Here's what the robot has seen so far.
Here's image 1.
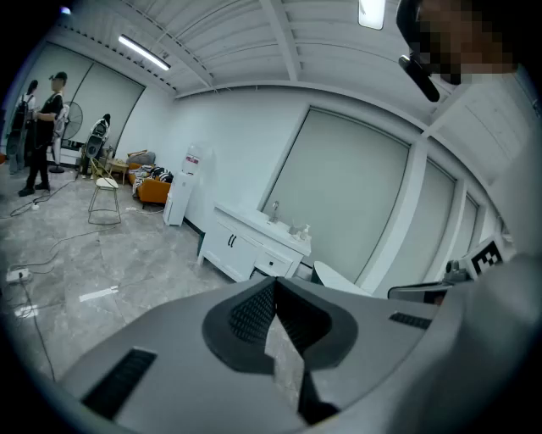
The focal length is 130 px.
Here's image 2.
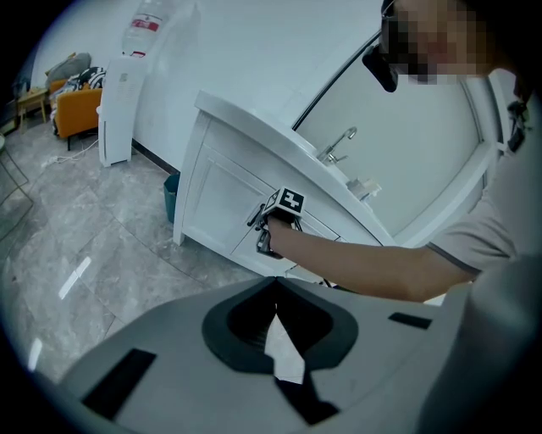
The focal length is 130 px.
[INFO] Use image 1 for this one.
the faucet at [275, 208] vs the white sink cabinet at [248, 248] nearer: The white sink cabinet
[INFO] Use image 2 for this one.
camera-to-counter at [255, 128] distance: 0.27 meters
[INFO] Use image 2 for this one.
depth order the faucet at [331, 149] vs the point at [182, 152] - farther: The point at [182, 152]
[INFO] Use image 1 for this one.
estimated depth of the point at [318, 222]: 1.55 meters
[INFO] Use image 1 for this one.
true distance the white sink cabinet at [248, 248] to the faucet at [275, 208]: 0.57 meters
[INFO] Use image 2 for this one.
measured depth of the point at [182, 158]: 0.86 meters
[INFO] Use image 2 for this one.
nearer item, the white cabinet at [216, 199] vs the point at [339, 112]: The white cabinet at [216, 199]
